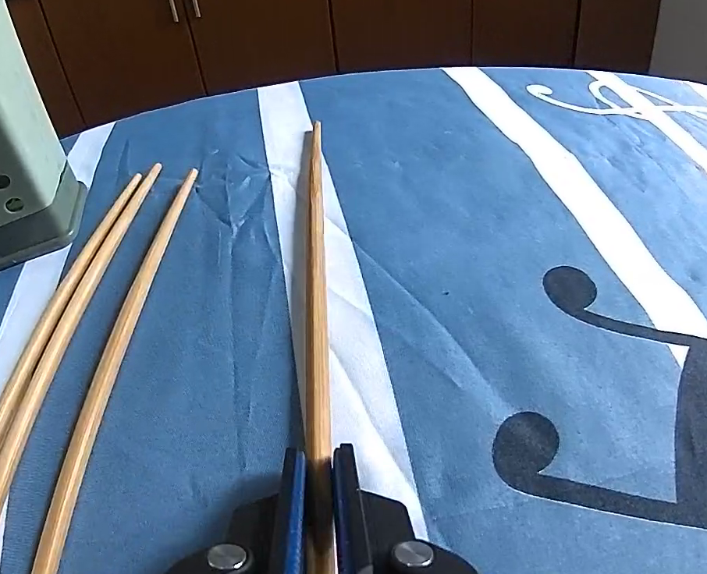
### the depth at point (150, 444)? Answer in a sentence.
Point (150, 444) lies at roughly 13.4 centimeters from the camera.

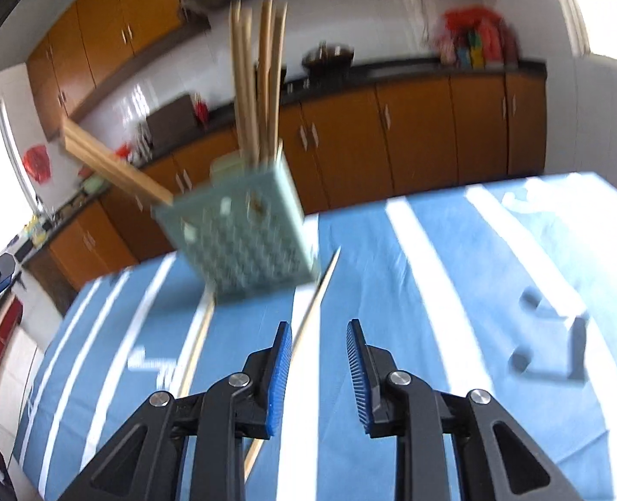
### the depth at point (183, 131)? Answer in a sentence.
Point (183, 131) lies at roughly 169.3 centimeters from the camera.

